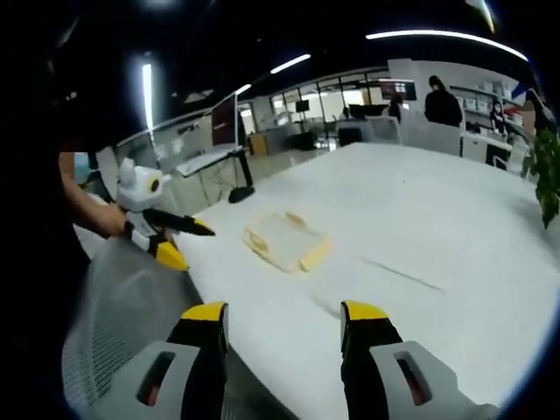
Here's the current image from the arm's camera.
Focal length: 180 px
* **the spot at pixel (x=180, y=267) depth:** 0.7 ft.
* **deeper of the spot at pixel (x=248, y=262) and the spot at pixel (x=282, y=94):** The spot at pixel (x=282, y=94).
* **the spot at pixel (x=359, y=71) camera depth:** 10.9 ft.
